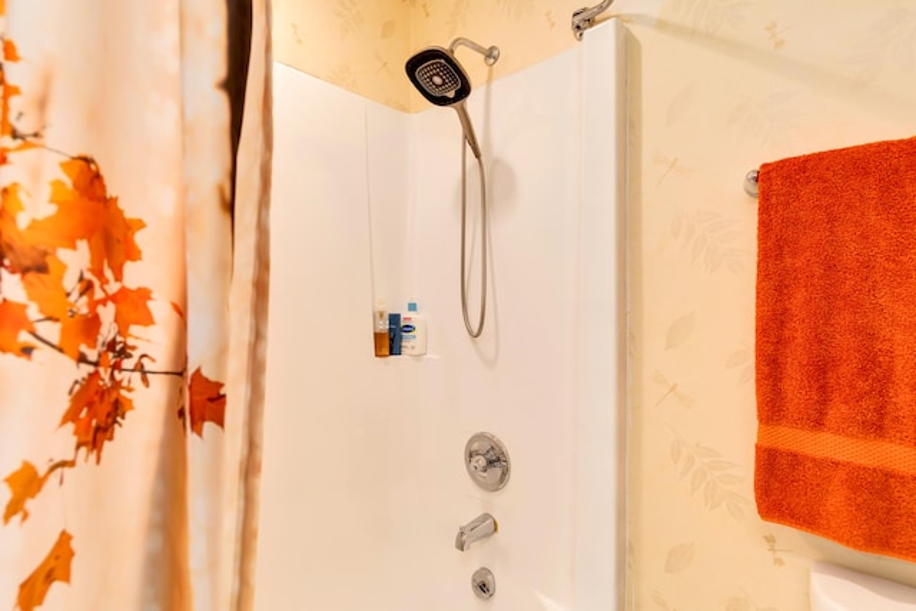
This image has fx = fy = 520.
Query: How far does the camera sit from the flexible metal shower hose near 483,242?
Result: It's roughly 153.5 cm from the lens.
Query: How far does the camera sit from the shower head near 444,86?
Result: It's roughly 138.3 cm from the lens.
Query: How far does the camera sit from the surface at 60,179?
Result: It's roughly 72.7 cm from the lens.
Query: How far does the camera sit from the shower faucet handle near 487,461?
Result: It's roughly 147.7 cm from the lens.
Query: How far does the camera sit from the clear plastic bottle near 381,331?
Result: It's roughly 163.2 cm from the lens.
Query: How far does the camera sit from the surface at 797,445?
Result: It's roughly 97.7 cm from the lens.
